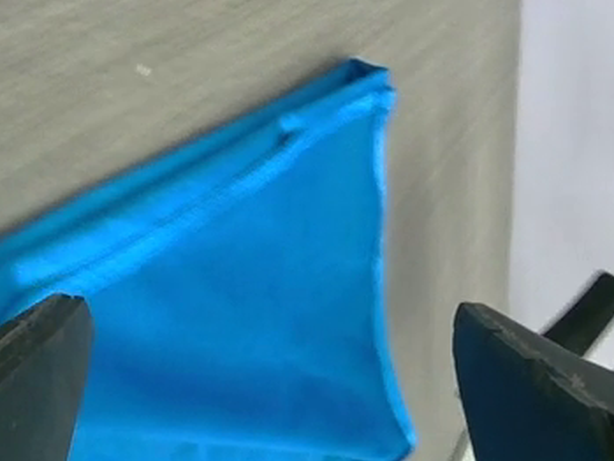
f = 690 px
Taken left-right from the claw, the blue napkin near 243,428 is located 0.012 metres to the left.
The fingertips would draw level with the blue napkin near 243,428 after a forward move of 0.031 metres.
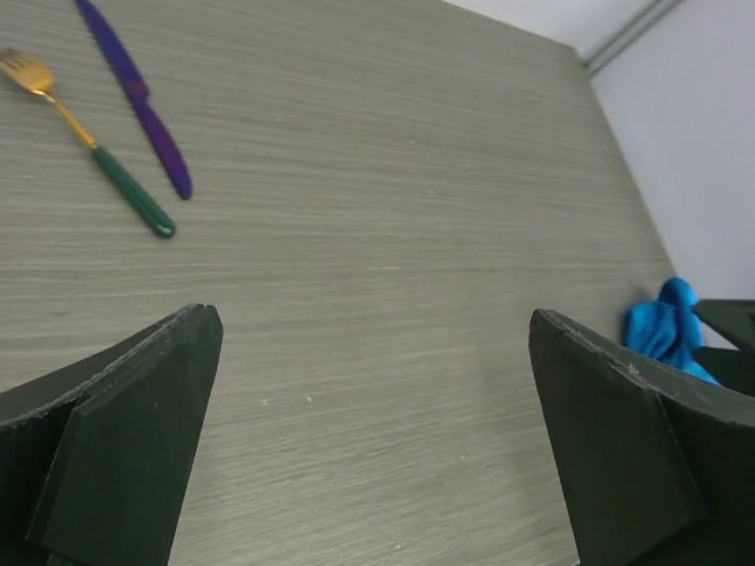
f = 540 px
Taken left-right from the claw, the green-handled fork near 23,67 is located 0.259 metres to the left.
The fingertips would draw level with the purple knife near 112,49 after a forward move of 0.339 metres.
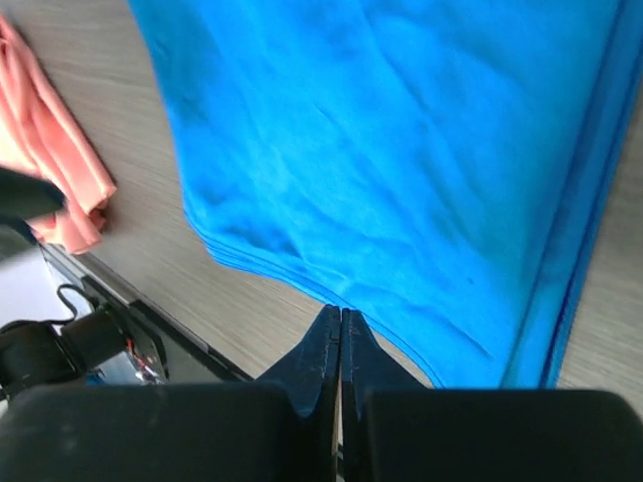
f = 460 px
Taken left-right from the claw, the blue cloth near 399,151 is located 0.021 metres to the right.
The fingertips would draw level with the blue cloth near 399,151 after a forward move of 0.064 metres.
